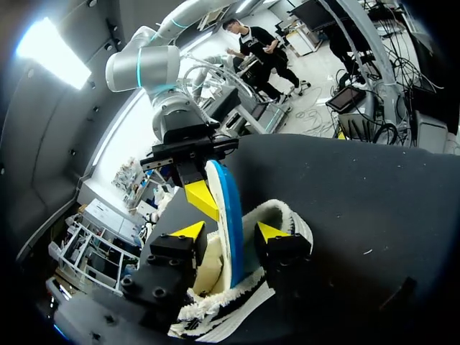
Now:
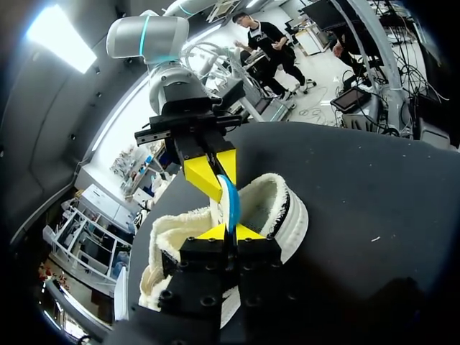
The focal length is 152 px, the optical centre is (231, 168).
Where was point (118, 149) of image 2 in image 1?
[119, 162]
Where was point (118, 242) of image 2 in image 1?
[124, 255]
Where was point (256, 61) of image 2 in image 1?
[249, 66]
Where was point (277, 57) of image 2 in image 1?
[270, 60]
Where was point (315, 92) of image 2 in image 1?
[310, 93]
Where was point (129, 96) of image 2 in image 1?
[125, 109]
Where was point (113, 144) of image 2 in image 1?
[114, 157]
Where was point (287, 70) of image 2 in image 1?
[280, 73]
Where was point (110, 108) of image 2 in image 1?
[108, 122]
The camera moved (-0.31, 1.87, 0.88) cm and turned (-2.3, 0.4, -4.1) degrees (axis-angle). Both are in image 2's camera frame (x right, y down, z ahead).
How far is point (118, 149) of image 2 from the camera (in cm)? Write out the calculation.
In image 1: (119, 162)
Lens distortion: too large to triangulate
Depth ≈ 358.5 cm
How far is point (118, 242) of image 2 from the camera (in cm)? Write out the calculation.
In image 1: (124, 255)
Lens distortion: too large to triangulate
Depth ≈ 240.4 cm
